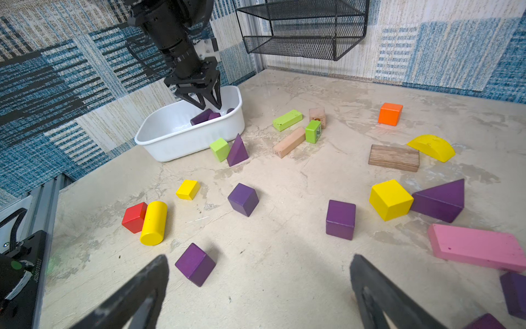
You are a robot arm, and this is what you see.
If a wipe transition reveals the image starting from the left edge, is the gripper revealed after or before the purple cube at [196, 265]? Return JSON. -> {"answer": "after"}
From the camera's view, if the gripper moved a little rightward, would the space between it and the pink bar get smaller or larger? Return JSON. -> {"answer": "smaller"}
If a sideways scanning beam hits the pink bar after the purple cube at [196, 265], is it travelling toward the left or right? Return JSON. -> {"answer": "right"}
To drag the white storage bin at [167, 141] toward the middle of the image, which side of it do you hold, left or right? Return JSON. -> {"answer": "right"}
